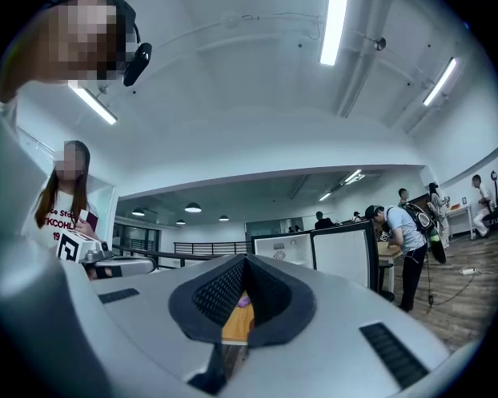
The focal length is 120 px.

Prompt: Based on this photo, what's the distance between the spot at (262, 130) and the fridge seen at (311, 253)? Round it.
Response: 7 feet

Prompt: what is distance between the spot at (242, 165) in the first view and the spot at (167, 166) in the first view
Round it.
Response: 5 feet

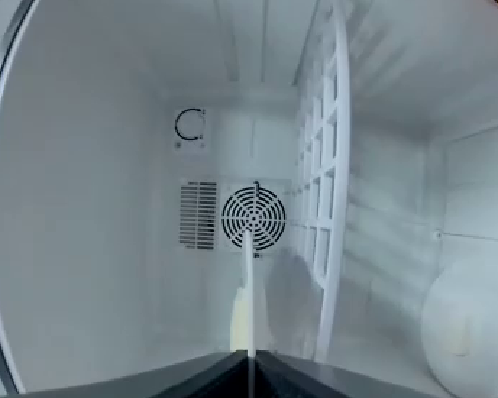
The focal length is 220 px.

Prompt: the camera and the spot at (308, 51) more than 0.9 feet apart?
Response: No

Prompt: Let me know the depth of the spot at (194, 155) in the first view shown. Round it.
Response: 7 feet

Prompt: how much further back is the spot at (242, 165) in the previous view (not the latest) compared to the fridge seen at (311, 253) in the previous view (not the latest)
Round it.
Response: 4 feet

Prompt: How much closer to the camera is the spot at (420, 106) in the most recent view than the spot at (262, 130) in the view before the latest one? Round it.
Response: 6 feet

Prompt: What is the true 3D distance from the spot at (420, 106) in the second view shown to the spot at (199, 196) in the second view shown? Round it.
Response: 1 foot

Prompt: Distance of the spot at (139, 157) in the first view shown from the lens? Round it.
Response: 7 feet

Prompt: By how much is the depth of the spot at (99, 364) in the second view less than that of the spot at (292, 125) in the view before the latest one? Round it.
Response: 6 feet

